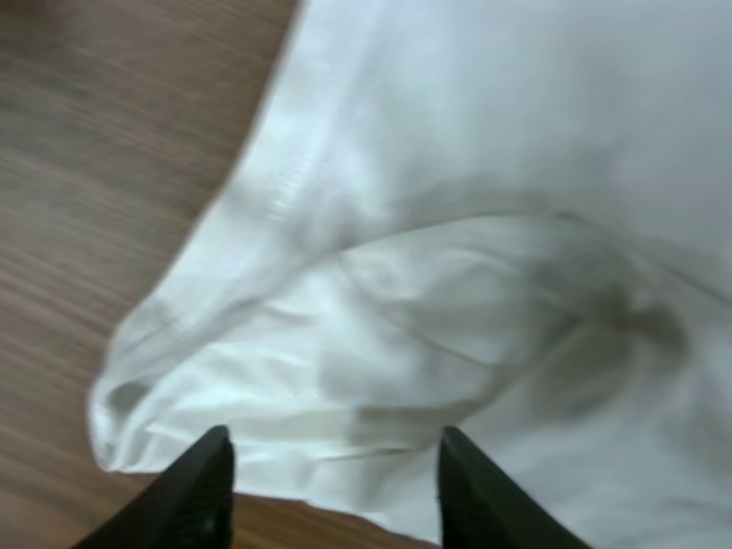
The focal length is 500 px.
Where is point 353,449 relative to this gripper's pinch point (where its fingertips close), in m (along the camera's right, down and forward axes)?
(0.001, 0.027, 0.078)

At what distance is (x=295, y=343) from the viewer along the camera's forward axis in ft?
0.515

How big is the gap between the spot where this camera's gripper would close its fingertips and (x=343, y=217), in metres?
0.069

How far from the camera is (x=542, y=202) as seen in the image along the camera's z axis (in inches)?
5.46

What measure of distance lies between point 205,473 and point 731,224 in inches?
5.83

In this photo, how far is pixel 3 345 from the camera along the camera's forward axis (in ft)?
0.545

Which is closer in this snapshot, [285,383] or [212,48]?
[212,48]

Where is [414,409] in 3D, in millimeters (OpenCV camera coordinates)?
(16, 45, 165)

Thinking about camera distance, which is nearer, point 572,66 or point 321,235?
point 572,66

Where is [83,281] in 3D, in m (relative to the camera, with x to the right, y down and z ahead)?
(-0.091, 0.002, 0.154)

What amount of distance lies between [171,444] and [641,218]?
171 mm

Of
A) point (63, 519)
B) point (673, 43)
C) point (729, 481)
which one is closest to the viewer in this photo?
point (673, 43)

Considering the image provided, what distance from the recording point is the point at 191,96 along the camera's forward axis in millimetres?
128

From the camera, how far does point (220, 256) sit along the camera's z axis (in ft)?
0.483

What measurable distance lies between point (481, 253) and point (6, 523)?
238 mm

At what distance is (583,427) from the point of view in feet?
0.546

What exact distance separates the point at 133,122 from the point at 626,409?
0.173m

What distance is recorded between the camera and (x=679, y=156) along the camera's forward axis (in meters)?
0.132

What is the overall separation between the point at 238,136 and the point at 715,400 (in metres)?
0.170

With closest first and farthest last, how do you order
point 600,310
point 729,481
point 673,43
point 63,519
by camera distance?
point 673,43
point 600,310
point 729,481
point 63,519

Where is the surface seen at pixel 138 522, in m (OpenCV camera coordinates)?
(-0.028, 0.030, 0.059)

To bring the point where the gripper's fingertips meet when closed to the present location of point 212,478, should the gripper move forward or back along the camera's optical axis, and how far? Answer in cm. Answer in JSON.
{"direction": "back", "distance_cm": 1.8}

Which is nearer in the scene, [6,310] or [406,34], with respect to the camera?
[406,34]

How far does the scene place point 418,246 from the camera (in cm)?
14.2

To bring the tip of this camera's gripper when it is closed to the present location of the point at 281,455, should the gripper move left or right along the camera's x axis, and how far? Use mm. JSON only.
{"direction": "left", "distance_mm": 24}

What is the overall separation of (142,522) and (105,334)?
0.121 meters

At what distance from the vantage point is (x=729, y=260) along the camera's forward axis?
145 mm
